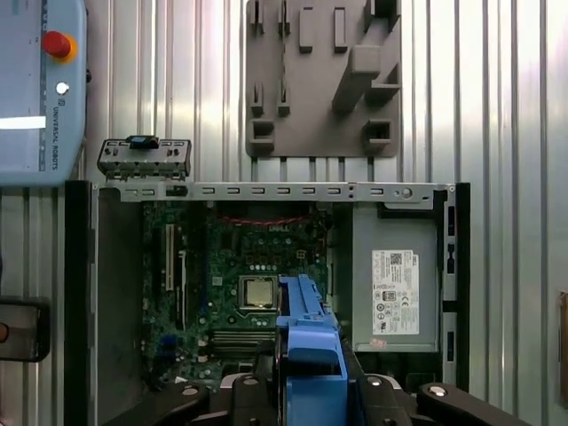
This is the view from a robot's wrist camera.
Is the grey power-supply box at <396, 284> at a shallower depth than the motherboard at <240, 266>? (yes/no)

Yes

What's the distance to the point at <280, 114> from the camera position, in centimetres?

47.1 centimetres

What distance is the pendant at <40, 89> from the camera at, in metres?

0.445 metres

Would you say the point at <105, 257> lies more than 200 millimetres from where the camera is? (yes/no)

Yes

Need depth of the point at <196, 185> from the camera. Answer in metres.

0.308 metres

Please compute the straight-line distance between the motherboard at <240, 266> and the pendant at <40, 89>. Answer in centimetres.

34.4 centimetres

